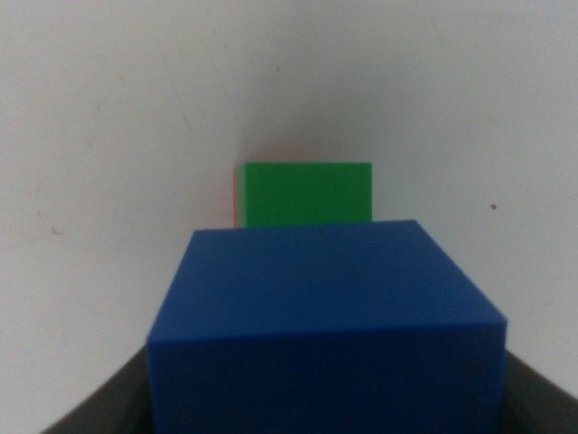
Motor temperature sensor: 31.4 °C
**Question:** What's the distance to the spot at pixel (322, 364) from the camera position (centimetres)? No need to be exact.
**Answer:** 9 cm

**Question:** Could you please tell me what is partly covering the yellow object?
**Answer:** It's green, and something blue covers it.

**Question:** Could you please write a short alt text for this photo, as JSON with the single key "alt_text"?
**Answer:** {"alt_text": "A blue block close to the camera, partly hiding a green block on a pale surface."}

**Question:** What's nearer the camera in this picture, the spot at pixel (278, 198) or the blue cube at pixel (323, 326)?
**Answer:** The blue cube at pixel (323, 326)

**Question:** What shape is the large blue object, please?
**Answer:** A cube-like block

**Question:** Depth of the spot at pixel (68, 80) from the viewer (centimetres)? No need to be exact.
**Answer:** 28 cm

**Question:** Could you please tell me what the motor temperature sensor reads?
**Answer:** The motor temperature sensor reads 31.4 °C.

